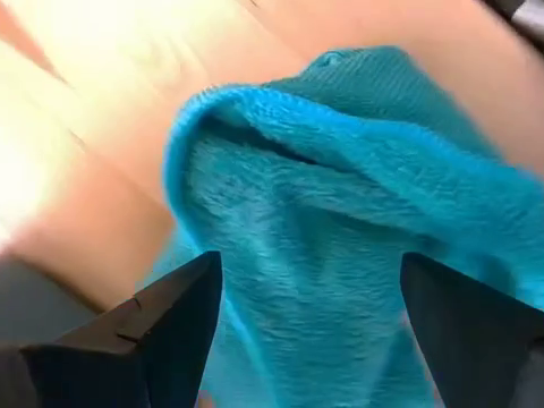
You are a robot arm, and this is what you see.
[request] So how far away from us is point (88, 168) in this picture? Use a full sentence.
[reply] The estimated depth of point (88, 168) from the camera is 174 mm.
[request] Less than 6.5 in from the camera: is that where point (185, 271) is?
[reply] yes
